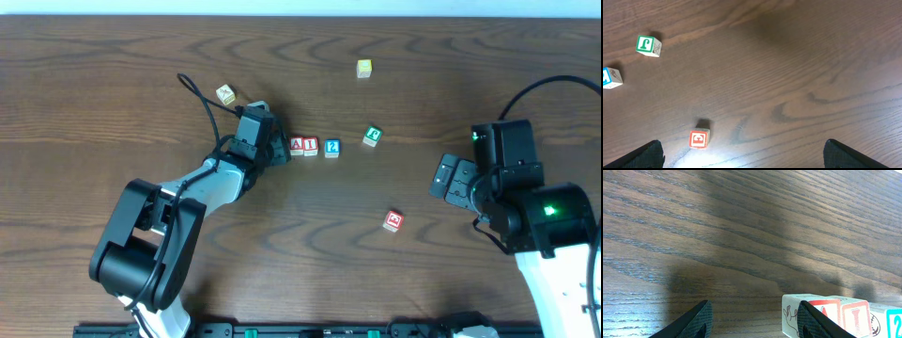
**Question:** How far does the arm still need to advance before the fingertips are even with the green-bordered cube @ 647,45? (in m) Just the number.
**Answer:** 0.231

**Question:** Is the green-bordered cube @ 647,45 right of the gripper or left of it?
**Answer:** left

